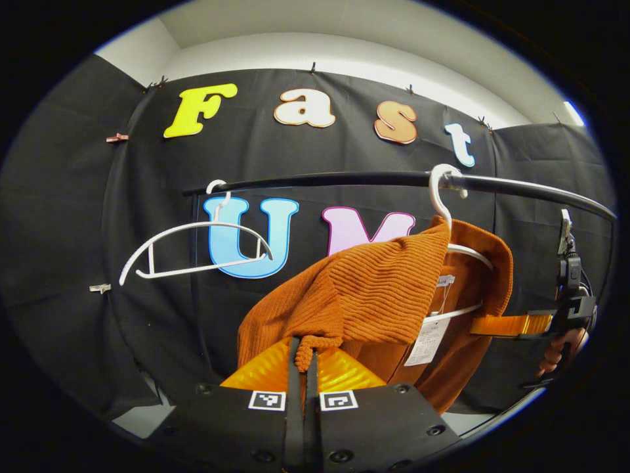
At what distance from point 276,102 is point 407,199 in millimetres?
703

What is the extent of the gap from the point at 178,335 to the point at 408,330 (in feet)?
3.099

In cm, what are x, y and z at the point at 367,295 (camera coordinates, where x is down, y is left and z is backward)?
(4.5, -3.7, -13.5)

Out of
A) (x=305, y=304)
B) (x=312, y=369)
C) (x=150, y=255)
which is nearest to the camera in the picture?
(x=312, y=369)

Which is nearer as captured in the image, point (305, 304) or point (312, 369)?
point (312, 369)

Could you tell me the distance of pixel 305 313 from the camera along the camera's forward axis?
133mm

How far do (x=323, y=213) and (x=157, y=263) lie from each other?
2.229ft

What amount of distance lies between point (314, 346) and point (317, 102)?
0.950m

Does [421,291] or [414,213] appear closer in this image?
[421,291]

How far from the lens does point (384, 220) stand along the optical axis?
742 millimetres

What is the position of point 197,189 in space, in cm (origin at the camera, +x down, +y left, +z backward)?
(-12.7, 27.4, -42.5)

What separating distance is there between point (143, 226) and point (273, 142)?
64.4 centimetres

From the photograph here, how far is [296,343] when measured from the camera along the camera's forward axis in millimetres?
113

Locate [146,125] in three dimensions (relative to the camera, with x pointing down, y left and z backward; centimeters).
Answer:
(-60.4, 77.3, -60.0)

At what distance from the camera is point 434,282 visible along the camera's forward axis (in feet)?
0.436

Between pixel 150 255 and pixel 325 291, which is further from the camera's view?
pixel 150 255

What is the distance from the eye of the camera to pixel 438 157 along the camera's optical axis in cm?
77.2

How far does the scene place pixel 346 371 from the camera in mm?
86

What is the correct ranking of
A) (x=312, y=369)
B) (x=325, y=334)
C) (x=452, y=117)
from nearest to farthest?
(x=312, y=369) < (x=325, y=334) < (x=452, y=117)

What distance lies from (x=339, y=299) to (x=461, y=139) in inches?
45.31

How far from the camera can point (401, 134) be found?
755mm

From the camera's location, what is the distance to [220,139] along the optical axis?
67.7cm

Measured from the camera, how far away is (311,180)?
0.894 feet
